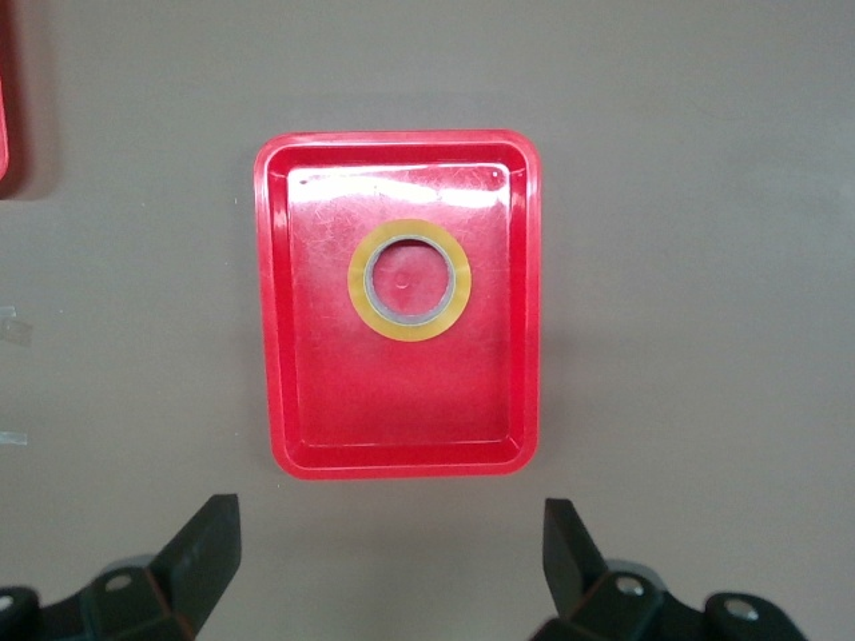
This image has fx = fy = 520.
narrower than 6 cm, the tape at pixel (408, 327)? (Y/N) N.
